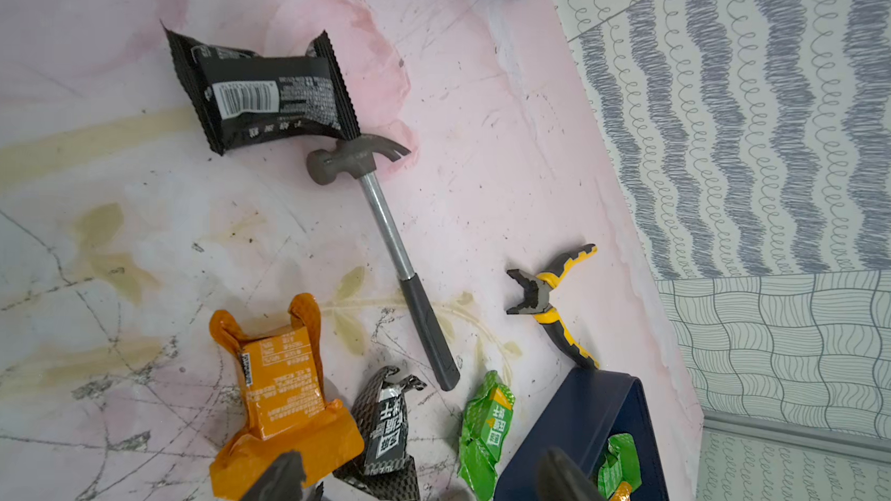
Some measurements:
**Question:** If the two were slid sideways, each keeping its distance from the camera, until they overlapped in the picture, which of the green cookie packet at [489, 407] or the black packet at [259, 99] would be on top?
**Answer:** The black packet

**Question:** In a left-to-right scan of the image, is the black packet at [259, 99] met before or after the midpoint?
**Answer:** Before

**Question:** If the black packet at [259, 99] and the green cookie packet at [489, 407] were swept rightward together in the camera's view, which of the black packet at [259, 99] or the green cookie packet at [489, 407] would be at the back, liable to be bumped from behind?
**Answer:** The black packet

